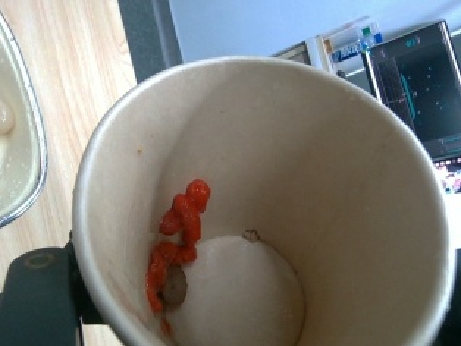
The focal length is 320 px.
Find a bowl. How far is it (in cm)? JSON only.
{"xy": [245, 118], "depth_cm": 10.5}
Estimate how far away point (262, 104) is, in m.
0.10
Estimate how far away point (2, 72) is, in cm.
17.8
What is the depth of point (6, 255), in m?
0.27
